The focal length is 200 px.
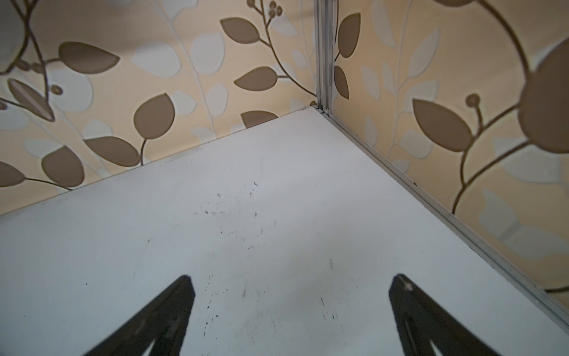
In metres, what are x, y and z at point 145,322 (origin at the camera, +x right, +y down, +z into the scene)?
(-0.048, 0.046, 0.065)

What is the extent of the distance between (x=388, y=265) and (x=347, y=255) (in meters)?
0.050

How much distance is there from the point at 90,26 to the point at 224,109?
0.255 metres

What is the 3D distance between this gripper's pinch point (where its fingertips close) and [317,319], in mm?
170

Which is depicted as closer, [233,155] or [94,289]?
[94,289]

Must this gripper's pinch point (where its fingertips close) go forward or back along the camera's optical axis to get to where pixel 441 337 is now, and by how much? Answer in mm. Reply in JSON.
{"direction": "back", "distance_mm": 30}

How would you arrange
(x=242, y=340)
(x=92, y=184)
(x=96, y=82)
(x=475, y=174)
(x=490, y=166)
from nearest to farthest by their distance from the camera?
(x=242, y=340) → (x=490, y=166) → (x=475, y=174) → (x=96, y=82) → (x=92, y=184)

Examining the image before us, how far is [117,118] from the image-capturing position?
0.430 meters

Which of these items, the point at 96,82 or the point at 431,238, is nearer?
the point at 431,238

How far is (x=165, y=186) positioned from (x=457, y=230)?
21.39 inches

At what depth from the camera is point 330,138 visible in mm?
448

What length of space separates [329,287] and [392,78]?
1.149ft

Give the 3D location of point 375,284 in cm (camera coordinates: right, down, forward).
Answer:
(10.1, 12.7, 24.1)

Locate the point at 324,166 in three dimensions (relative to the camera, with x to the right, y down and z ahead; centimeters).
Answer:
(6.5, -1.1, 39.0)

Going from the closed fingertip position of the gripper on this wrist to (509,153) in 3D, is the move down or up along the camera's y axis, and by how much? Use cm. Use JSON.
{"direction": "up", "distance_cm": 7.3}

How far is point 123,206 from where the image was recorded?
389mm

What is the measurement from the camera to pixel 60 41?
339 mm

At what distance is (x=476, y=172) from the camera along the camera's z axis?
28.7 cm

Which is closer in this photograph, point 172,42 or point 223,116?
point 172,42

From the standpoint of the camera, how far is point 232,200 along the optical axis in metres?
0.361

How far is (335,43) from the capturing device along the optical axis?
490mm

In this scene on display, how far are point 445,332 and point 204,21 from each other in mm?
520

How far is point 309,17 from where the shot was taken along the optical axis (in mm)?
467

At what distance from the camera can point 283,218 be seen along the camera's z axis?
1.056 feet

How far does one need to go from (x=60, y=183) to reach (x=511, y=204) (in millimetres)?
838

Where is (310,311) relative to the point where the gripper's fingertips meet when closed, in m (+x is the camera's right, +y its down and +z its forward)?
(0.023, 0.100, 0.137)

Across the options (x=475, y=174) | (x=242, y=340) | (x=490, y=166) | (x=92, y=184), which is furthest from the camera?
(x=92, y=184)
